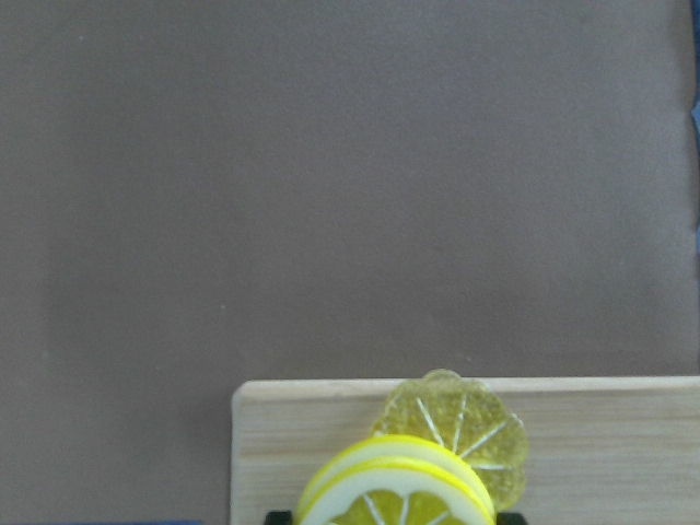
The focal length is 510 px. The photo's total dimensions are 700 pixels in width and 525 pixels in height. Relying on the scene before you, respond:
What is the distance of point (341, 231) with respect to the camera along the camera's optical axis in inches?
6.93

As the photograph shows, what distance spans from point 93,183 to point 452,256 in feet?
0.416

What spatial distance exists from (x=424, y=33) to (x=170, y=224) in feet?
0.371

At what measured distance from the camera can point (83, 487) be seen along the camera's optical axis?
0.167 m

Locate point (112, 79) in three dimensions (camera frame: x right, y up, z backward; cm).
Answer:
(-8.4, 6.4, -17.7)

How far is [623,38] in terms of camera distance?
7.27 inches

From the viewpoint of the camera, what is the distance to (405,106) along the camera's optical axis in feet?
0.590

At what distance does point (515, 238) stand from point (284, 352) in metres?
0.089

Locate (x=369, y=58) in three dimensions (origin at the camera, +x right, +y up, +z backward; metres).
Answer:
(0.006, 0.072, -0.181)

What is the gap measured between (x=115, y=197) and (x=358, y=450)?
0.117m

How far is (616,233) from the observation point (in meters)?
0.179

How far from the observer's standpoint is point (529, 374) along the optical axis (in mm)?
174

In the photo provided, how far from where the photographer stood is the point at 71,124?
0.576 feet

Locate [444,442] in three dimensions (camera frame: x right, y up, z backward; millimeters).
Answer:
(28, -54, -150)

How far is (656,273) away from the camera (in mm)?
178

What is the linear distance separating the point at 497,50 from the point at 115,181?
0.143 metres

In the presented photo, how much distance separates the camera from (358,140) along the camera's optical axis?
0.179 meters

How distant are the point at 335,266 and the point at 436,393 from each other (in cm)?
5.4
